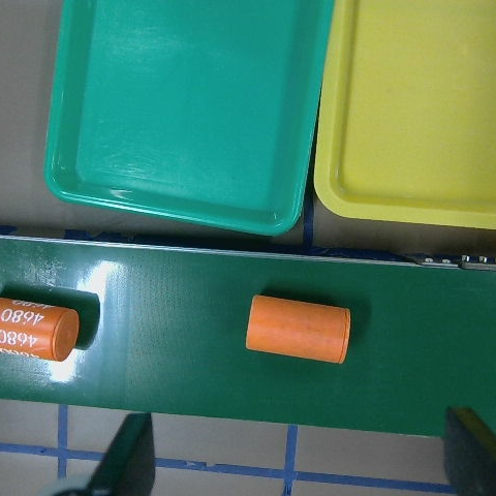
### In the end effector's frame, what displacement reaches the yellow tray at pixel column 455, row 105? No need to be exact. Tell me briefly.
Looks like 172 millimeters right, 159 millimeters up and 316 millimeters forward.

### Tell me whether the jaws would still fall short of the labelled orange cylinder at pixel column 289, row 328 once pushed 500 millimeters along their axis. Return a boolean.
false

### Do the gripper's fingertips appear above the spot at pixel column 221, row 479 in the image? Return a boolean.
True.

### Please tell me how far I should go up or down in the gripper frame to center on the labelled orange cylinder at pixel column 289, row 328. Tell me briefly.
You'd move 34 millimeters down.

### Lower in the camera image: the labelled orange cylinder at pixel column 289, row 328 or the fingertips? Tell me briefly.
In the camera image, the fingertips appear lower than the labelled orange cylinder at pixel column 289, row 328.

